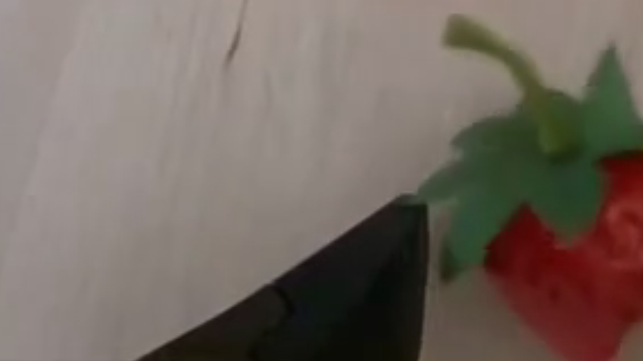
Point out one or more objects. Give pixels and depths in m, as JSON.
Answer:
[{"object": "red strawberry", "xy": [598, 244], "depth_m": 0.085}, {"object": "bench", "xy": [87, 28], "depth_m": 0.124}]

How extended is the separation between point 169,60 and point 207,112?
0.035 ft

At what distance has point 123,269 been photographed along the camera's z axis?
0.119 metres

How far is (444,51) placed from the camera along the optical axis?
0.113 m

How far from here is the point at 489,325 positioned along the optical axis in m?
0.109

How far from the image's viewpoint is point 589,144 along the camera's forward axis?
9.1 centimetres

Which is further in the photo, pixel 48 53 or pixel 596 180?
pixel 48 53

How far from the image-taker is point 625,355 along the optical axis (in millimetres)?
104

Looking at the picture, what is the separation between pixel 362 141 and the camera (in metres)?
0.114

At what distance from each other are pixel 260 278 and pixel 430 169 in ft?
0.098

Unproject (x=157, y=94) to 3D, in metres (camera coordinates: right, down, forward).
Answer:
(-0.025, -0.014, 0.121)

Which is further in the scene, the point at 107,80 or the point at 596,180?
the point at 107,80

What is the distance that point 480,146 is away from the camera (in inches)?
4.07

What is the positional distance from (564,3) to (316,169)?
0.047m

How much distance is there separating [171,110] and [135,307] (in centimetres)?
3.0

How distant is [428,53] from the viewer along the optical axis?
113mm

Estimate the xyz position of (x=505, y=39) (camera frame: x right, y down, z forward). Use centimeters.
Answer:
(2.8, -2.2, 11.1)
